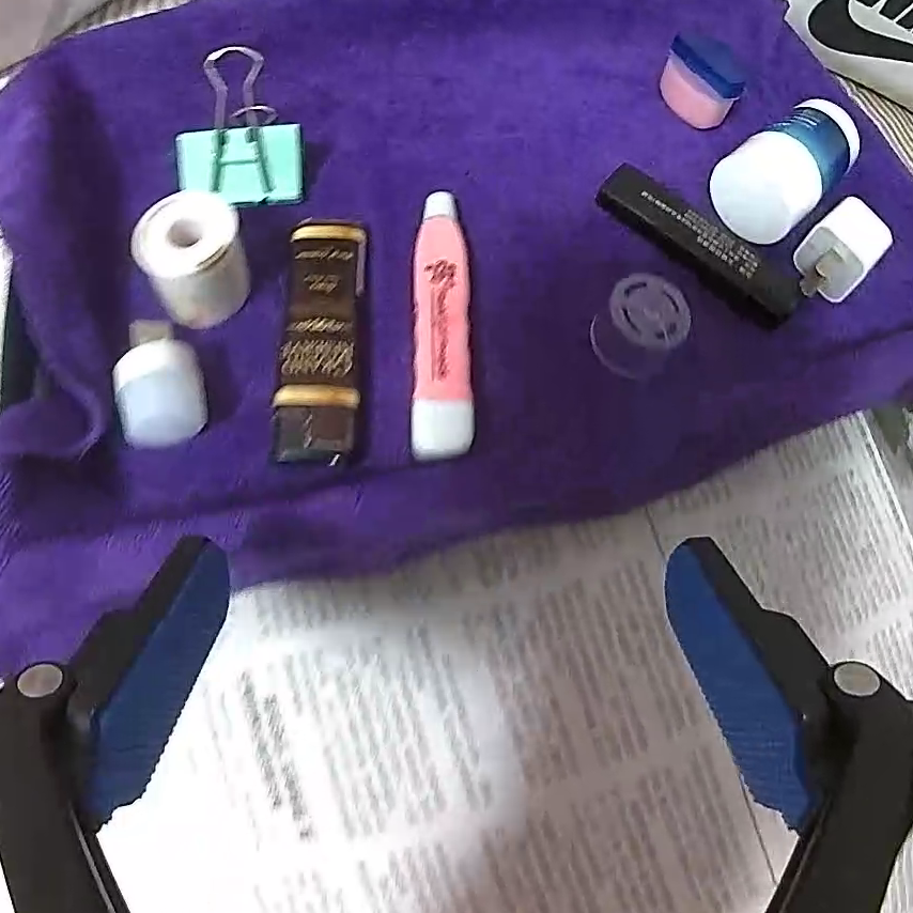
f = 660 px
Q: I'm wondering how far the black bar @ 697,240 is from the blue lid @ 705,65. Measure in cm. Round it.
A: Approx. 8 centimetres.
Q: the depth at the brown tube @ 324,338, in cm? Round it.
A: Approx. 18 centimetres.
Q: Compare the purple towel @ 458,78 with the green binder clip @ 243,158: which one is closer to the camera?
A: The green binder clip.
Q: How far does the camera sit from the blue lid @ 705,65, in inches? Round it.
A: Approx. 9 inches.
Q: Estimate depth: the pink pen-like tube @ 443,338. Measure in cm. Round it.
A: Approx. 18 centimetres.
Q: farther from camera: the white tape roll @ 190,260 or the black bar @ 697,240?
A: The black bar.
